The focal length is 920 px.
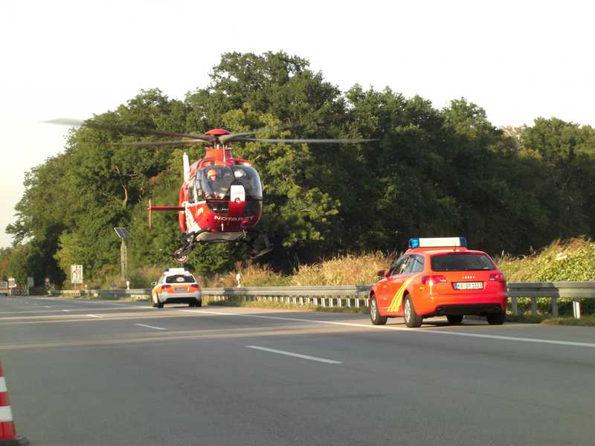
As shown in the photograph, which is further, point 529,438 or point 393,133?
point 393,133

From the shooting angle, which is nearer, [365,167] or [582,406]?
[582,406]

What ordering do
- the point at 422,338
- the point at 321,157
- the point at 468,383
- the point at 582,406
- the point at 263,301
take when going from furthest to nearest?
the point at 321,157 → the point at 263,301 → the point at 422,338 → the point at 468,383 → the point at 582,406

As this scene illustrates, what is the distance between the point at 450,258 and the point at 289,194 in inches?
1735

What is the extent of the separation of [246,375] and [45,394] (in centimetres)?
227

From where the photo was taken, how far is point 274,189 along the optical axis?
6253 cm

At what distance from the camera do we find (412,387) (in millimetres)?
8992

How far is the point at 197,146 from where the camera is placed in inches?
2510

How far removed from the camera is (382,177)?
70875 mm

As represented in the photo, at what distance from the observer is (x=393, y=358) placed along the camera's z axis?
39.3 ft

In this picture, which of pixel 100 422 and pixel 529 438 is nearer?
pixel 529 438

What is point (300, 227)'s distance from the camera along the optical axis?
203ft

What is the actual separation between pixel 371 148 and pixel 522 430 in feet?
218

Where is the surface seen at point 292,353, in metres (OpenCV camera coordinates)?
(-0.07, 1.86, 13.16)

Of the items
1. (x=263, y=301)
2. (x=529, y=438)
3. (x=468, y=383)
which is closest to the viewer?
(x=529, y=438)

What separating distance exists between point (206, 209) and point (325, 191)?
109 ft

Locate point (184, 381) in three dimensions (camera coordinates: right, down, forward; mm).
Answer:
(-1246, 1756, 10219)

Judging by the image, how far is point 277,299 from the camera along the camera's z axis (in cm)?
3691

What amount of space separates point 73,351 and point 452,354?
6.46 m

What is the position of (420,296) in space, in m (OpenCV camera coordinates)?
(2.33, 1.38, 17.45)

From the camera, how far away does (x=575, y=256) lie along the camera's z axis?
2359cm

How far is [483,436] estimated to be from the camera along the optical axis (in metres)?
6.32

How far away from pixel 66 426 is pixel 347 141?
69.1ft
